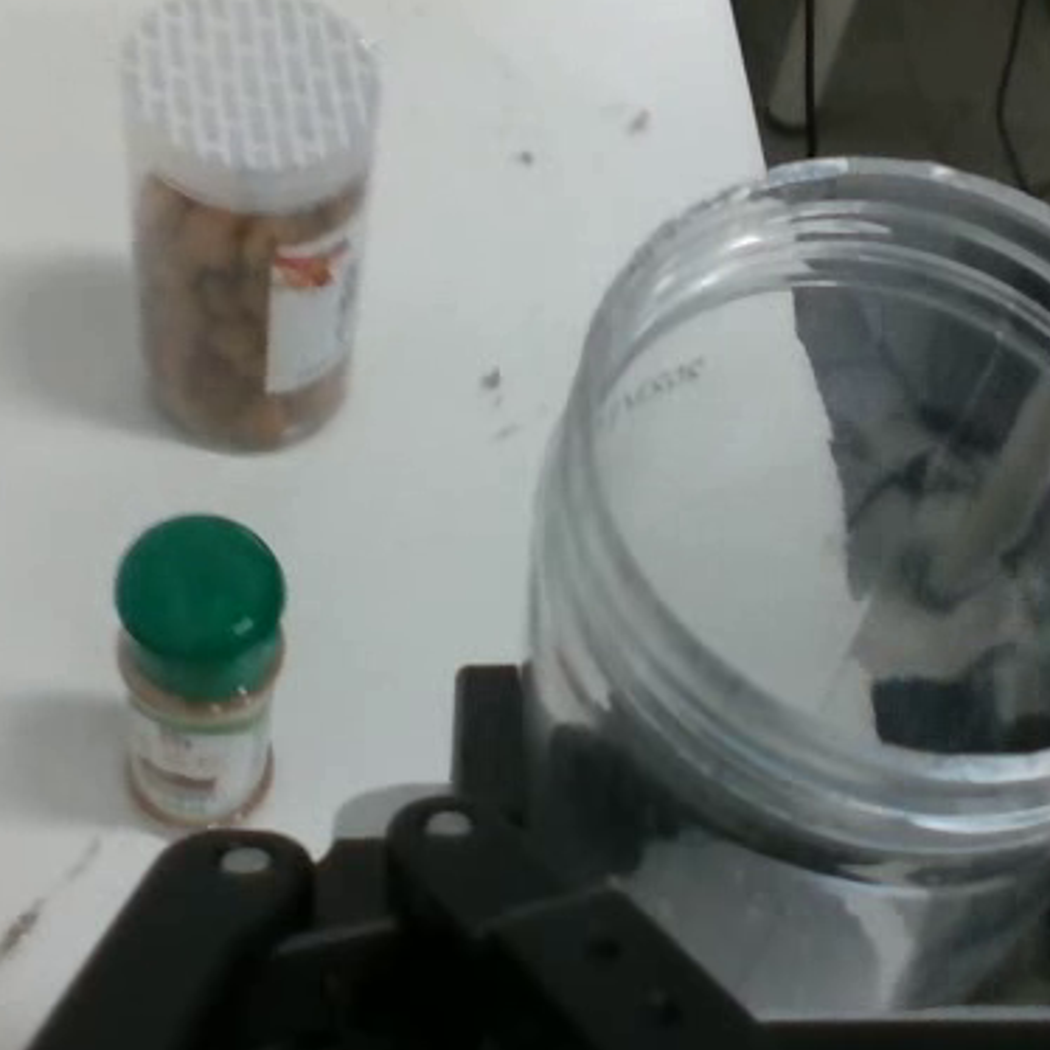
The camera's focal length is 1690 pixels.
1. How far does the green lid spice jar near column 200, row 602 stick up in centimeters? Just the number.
10.2
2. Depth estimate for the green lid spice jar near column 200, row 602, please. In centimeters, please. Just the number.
36.0
